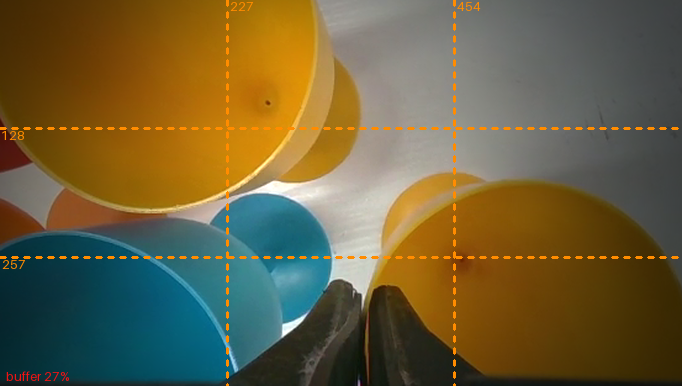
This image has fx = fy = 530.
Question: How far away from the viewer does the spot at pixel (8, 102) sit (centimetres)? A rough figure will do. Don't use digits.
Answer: fourteen centimetres

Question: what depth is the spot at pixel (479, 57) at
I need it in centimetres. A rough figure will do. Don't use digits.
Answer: twenty-nine centimetres

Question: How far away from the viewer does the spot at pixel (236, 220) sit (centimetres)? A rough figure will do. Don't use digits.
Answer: thirty-one centimetres

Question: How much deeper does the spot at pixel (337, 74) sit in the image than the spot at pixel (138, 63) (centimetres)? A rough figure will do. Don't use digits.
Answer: eleven centimetres

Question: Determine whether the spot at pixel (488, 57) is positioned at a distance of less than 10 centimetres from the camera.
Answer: no

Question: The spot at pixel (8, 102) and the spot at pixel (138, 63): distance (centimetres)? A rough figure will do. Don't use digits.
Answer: five centimetres

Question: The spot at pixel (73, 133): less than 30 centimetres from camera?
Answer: yes

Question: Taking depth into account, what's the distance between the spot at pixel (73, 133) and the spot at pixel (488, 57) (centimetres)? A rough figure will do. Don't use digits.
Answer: twenty-one centimetres

